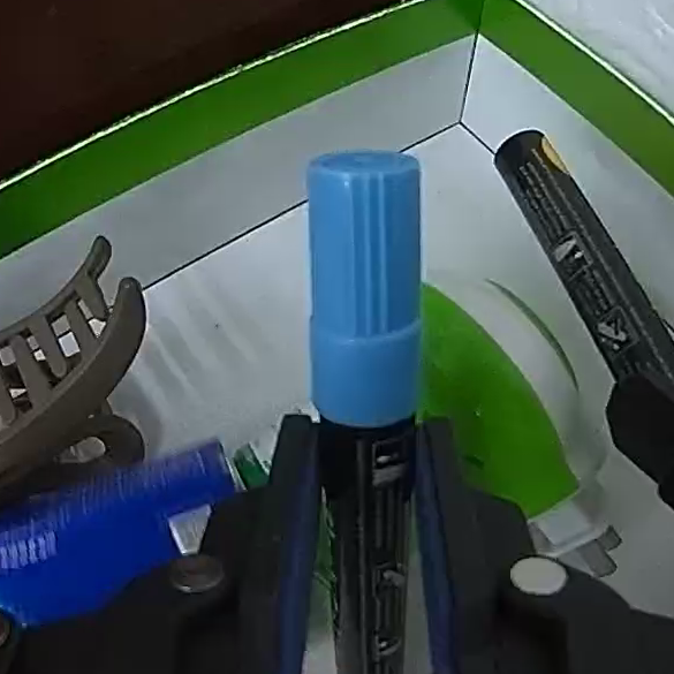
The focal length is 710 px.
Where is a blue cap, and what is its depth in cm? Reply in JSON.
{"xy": [362, 197], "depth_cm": 9.3}
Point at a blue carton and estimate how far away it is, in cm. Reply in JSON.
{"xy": [55, 555], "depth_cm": 14.3}
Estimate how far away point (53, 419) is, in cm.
14.3
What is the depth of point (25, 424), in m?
0.140
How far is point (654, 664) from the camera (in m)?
0.066
